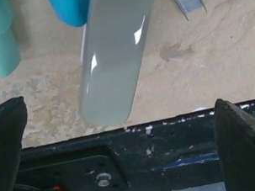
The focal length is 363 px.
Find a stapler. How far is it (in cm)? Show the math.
Location: (118, 22)
Edges: (88, 14), (149, 20)
Size in pixels = √((149 − 88)² + (20 − 14)²) = 61 px
Physical size ≈ 2.7 cm
Distance = focal length × physical size ÷ size in pixels = 363 × 2.7 ÷ 61 = 16.1 cm
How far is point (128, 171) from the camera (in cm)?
33.2
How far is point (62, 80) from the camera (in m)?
0.250
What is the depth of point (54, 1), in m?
0.178
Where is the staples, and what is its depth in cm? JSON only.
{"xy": [188, 1], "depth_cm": 21.0}
